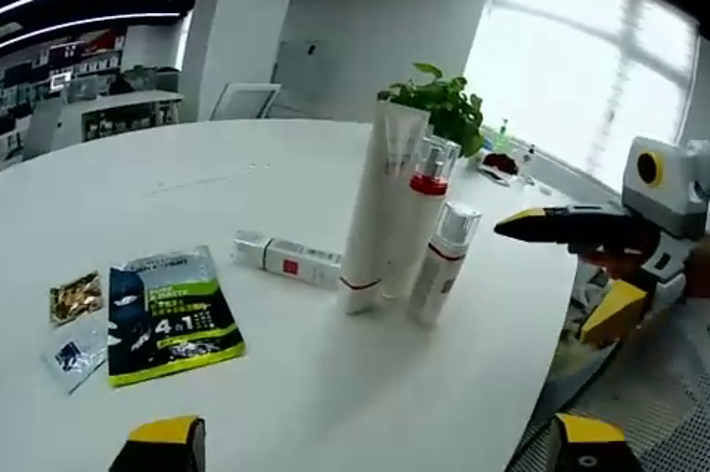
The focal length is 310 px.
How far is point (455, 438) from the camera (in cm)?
20.9
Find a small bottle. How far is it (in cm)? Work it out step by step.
Pixel: (458, 221)
Edges: (424, 256), (458, 270)
Size in pixels = sqrt((458 - 424)^2 + (270 - 256)^2) = 37 px
Physical size: about 3.2 cm
Depth = focal length * physical size / size in pixels = 310 * 3.2 / 37 = 26.8 cm
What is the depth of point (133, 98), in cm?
173.8
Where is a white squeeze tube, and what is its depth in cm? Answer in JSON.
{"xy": [399, 127], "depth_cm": 20.5}
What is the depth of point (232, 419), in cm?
18.0
